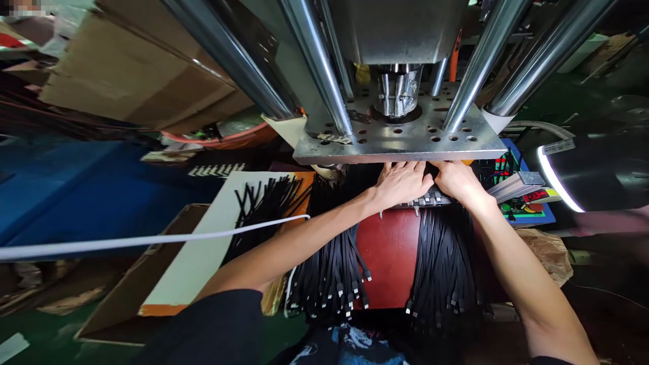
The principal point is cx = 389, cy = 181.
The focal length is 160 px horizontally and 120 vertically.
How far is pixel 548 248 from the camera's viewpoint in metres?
0.647

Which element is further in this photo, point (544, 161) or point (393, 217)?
point (393, 217)

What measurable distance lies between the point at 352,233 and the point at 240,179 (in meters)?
0.386

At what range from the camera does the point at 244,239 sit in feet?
1.139

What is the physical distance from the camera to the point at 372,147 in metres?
0.301

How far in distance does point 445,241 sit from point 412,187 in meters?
0.192

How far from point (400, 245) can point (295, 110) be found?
0.392 m

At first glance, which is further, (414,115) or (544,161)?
(414,115)

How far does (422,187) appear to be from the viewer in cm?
29.0

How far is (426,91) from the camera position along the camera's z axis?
28.6cm

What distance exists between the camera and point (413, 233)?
36.3 centimetres

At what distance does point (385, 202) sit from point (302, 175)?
0.315 metres

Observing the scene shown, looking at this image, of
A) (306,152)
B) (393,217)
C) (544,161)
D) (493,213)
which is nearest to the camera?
(544,161)

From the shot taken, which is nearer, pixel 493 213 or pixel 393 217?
pixel 493 213

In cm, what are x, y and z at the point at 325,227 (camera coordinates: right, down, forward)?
(-9.1, 8.7, 22.7)

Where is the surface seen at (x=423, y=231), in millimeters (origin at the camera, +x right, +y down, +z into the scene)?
(80, 150, 365)

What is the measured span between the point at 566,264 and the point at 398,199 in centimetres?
78.5

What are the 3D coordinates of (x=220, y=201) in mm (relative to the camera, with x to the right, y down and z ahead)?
(-440, 67, 413)

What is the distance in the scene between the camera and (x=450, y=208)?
393mm

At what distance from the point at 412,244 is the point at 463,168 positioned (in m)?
0.239

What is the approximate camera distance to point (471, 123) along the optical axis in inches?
9.26

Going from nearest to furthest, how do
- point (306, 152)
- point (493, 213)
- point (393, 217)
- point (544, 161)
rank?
point (544, 161) < point (306, 152) < point (493, 213) < point (393, 217)

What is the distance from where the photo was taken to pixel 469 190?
274mm
